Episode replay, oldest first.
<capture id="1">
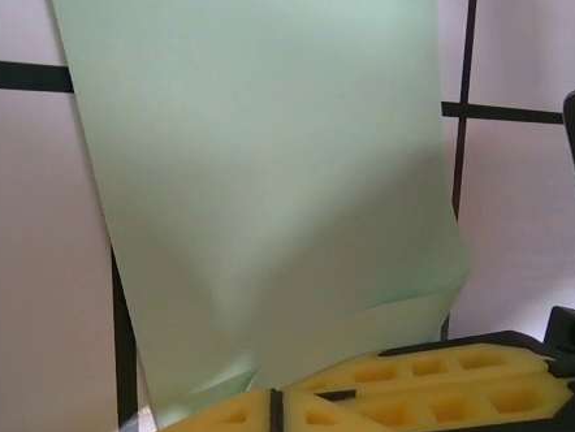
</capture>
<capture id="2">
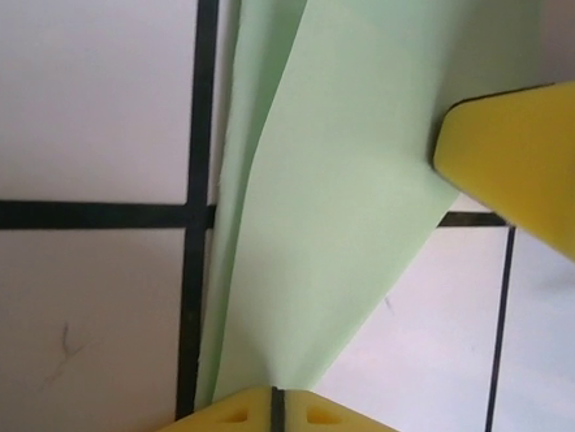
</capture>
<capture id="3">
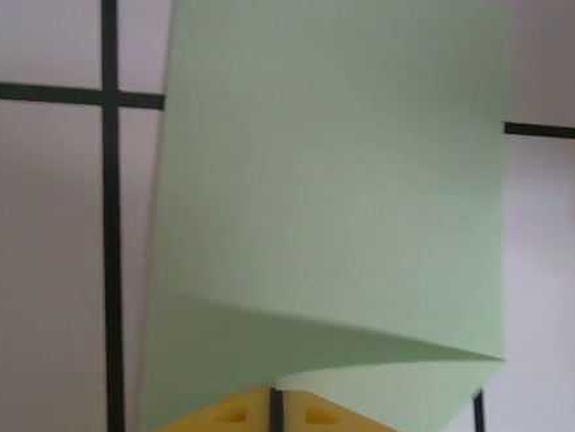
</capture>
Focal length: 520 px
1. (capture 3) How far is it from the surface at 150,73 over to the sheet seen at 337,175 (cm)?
Close to 5.4 centimeters.
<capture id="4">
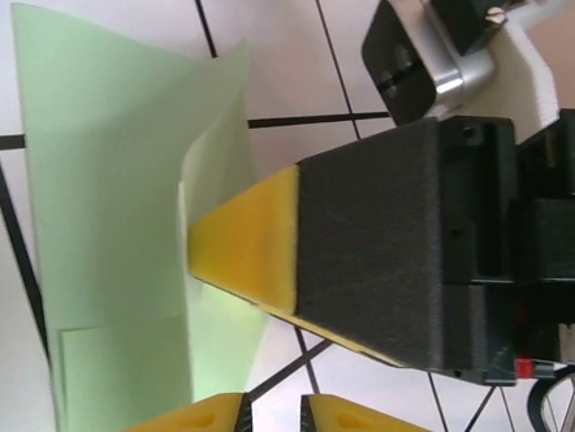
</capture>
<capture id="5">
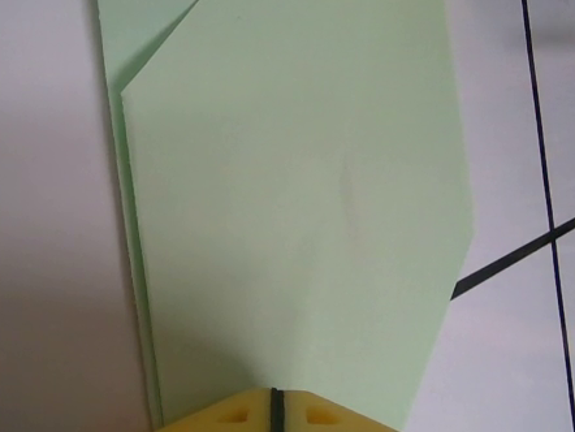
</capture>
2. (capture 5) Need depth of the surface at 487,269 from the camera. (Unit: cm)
15.1 centimeters from the camera.
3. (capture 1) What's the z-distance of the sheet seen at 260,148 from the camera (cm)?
It's about 10.5 centimeters away.
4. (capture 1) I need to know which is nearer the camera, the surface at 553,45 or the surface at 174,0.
The surface at 174,0, it seems.
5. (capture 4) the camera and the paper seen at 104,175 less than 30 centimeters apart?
Yes.
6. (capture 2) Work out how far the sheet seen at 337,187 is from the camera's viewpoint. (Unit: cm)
10.1 centimeters, roughly.
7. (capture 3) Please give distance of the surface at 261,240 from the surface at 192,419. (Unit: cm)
Around 5.6 centimeters, point to point.
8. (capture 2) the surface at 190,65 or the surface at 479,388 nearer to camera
The surface at 190,65 is nearer the lens.
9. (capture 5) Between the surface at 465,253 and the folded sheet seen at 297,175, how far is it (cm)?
Estimated: 6.4 centimeters.
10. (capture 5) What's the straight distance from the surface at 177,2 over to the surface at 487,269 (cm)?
About 11.2 centimeters, straight-line.
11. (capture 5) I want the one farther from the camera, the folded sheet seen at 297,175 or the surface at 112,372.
The folded sheet seen at 297,175 is the more distant one.
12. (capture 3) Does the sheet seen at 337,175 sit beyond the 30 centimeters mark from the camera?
No.
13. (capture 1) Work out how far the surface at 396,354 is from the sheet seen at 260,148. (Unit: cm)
It's about 6.3 centimeters.
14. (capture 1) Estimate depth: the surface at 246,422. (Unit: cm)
Around 7.9 centimeters.
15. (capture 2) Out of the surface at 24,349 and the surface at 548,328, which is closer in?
The surface at 24,349 is closer.
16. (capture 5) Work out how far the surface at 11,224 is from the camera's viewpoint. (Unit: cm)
Around 7.0 centimeters.
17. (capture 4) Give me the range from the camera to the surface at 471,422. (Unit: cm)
Maybe 32.1 centimeters.
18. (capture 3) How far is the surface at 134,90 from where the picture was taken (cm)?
Approximately 11.9 centimeters.
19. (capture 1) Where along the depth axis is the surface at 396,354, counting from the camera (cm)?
Roughly 12.8 centimeters.
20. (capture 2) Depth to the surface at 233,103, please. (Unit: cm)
It's 8.4 centimeters away.
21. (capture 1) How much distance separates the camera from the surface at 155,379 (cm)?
It's roughly 9.7 centimeters from the lens.
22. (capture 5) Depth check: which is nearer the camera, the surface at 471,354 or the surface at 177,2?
The nearer one is the surface at 177,2.
